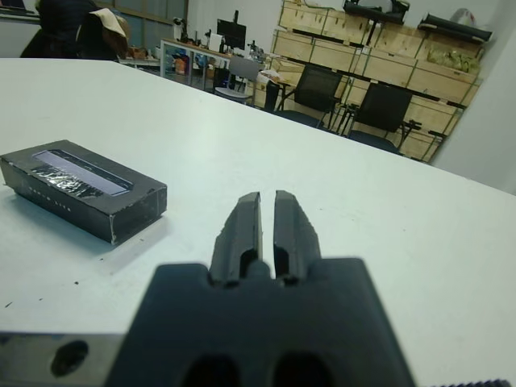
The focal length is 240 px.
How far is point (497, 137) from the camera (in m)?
1.96
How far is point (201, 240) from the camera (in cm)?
19.5
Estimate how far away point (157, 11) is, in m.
3.85
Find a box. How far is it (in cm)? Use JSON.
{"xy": [102, 197], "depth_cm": 16.7}
